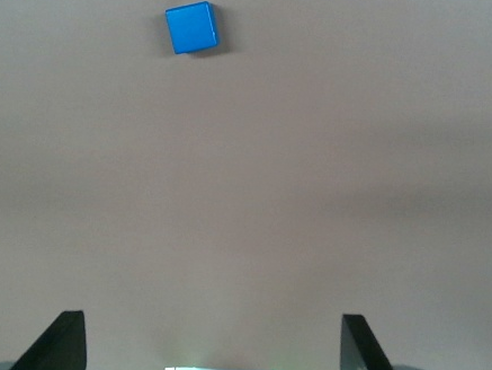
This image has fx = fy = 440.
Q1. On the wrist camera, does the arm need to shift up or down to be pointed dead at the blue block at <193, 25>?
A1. Up.

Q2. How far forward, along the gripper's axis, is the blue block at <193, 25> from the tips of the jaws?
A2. 34.8 centimeters.

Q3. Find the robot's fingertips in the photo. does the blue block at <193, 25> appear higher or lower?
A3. Higher.

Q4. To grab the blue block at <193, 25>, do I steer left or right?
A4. Left.

